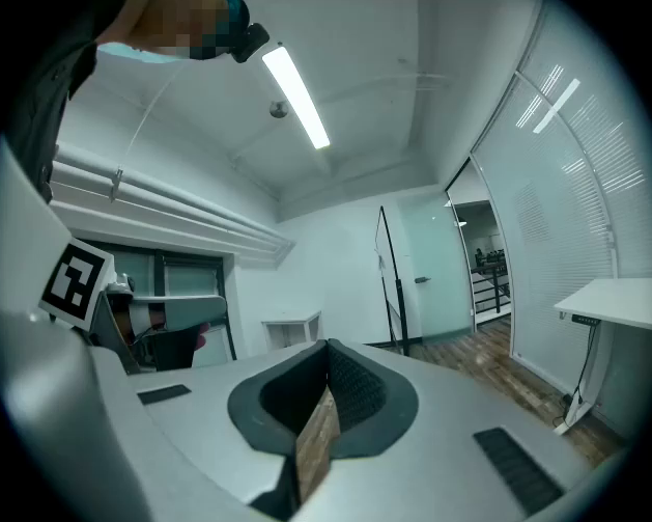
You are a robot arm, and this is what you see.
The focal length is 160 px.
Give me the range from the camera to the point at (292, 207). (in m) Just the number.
3.02
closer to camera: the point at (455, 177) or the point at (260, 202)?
point at (455, 177)
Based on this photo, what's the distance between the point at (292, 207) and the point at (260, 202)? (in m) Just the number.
0.64
